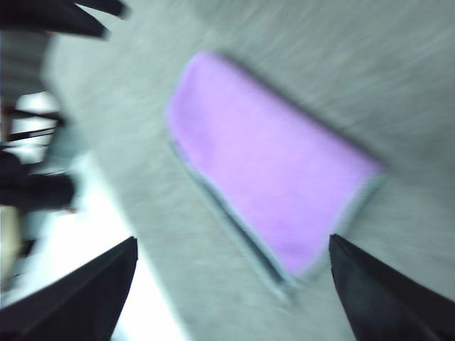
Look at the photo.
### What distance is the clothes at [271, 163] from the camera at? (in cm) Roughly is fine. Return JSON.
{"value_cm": 28}

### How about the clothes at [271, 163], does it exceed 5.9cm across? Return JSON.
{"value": true}

